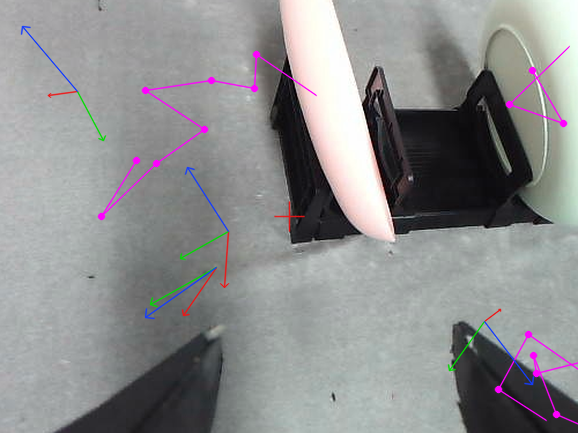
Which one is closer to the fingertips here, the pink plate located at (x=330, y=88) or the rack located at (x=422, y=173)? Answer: the pink plate
